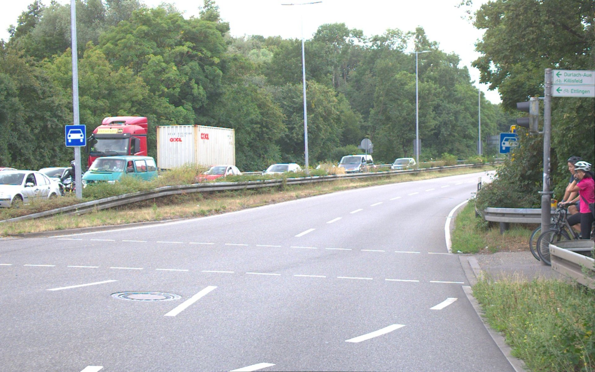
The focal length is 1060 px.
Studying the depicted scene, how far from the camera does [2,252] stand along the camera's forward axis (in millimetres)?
18680

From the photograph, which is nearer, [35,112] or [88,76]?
[35,112]

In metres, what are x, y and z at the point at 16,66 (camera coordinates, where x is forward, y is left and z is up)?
(62.35, 16.37, 6.75)

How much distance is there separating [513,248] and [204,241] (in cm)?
639

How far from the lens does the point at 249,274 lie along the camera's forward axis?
16.0m

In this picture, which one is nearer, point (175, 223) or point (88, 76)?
point (175, 223)

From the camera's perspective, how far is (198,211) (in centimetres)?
3261

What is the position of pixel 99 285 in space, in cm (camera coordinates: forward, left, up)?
(1384, 256, -134)

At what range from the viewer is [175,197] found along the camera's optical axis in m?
36.5

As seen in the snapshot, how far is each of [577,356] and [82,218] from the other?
21.2 m

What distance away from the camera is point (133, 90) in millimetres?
78035

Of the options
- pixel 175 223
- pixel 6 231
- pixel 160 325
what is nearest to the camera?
pixel 160 325

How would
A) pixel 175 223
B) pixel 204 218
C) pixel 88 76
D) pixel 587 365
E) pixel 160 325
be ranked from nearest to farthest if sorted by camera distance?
pixel 587 365 < pixel 160 325 < pixel 175 223 < pixel 204 218 < pixel 88 76

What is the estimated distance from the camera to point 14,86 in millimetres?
58579

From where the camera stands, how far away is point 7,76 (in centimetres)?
5875

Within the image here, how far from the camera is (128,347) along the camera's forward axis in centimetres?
930

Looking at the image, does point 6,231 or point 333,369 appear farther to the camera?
point 6,231

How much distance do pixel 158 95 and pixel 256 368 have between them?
71878 millimetres

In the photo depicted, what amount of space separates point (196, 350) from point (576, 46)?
17591 mm

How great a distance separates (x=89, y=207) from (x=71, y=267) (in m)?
13.5

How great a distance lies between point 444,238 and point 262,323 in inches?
609

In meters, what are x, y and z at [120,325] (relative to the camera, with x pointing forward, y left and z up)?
(10.56, 1.74, -1.42)

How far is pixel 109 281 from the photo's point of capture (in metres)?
14.4
